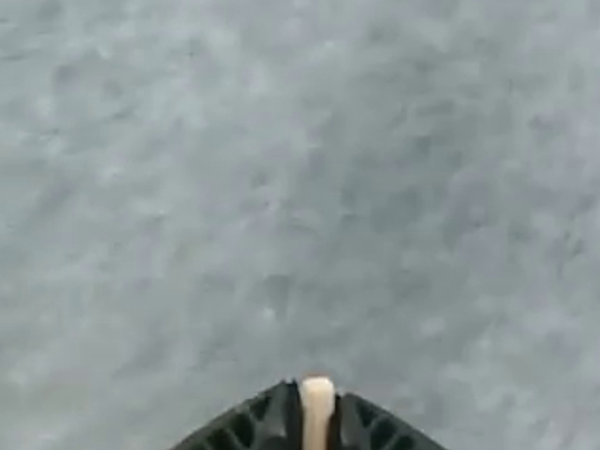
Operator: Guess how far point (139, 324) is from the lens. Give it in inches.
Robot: 10.7 inches
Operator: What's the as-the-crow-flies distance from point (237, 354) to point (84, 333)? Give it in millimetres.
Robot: 48 millimetres
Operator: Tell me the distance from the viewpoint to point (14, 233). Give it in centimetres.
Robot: 27.0 centimetres
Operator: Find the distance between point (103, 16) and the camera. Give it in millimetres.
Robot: 290 millimetres
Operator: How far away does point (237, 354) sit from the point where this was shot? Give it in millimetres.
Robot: 276 millimetres
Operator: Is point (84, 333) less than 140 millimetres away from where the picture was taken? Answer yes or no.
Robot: No
